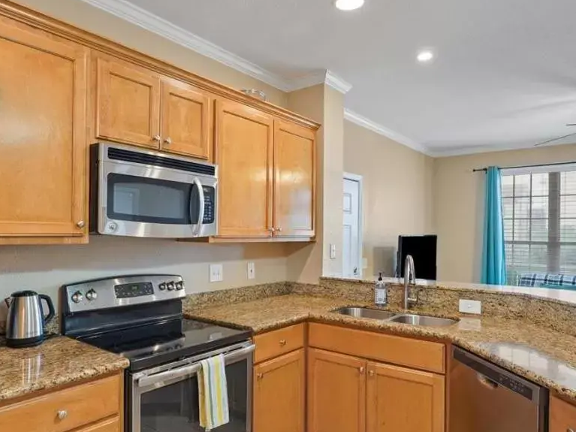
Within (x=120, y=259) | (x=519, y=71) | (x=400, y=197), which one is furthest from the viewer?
(x=400, y=197)

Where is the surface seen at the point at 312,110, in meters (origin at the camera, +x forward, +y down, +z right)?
(3.48, -0.84, 0.18)

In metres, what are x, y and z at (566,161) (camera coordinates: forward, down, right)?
(6.02, -0.70, 3.67)

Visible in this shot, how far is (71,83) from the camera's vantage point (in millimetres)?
1812

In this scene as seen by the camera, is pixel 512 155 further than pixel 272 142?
Yes

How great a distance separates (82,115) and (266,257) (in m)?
1.87

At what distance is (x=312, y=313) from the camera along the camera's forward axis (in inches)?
105

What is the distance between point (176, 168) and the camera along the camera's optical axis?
2.22 metres

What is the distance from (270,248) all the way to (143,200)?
4.94 ft

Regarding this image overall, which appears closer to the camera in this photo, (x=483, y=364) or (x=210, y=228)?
(x=483, y=364)

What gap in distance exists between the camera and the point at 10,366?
4.81 ft

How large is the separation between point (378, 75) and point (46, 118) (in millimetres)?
2595

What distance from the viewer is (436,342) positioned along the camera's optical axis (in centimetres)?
226

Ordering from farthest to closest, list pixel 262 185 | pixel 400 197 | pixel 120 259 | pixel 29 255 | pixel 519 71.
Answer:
pixel 400 197
pixel 519 71
pixel 262 185
pixel 120 259
pixel 29 255

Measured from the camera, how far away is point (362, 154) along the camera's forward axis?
492 centimetres

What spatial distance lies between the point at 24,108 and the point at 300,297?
7.54 feet

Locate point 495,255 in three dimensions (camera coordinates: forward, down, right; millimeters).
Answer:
(6269, 575, 2910)

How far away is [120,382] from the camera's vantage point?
161 cm

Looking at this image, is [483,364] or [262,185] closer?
[483,364]

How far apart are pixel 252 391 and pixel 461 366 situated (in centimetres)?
106

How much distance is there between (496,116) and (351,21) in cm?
285

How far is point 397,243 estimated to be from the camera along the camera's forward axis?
566 cm

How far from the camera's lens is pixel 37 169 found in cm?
168
